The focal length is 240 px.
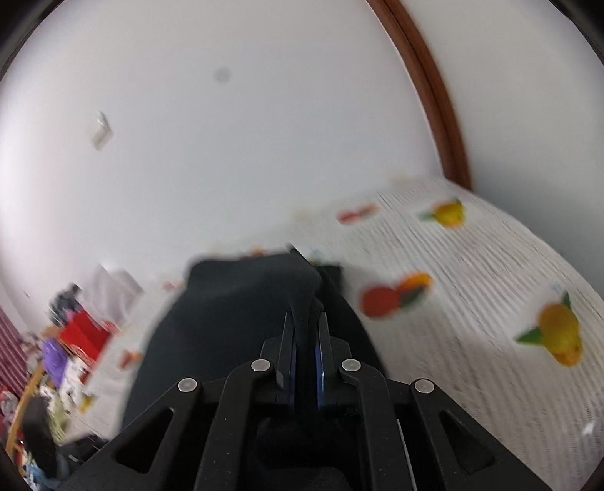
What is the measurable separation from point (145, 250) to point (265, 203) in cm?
42.2

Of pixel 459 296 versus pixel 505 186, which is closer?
pixel 459 296

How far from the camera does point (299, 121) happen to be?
471 millimetres

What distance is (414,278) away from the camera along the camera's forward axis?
0.797 ft

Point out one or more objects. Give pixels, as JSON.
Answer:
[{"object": "garment", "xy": [232, 323]}]

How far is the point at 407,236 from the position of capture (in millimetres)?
316

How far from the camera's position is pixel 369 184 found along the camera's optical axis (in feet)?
1.738

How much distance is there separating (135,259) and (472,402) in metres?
0.860

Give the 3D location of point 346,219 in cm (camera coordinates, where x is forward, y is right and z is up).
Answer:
(45.0, 8.6, 5.0)

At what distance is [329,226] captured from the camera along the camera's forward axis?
45.5 centimetres

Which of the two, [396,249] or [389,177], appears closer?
[396,249]

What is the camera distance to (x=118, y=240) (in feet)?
1.978

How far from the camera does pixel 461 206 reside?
12.40 inches

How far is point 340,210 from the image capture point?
502mm

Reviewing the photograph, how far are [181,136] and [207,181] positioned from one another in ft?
0.462

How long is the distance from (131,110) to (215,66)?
26.8 cm

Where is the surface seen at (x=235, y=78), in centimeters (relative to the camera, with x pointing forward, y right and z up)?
(42.7, -15.5, 38.6)
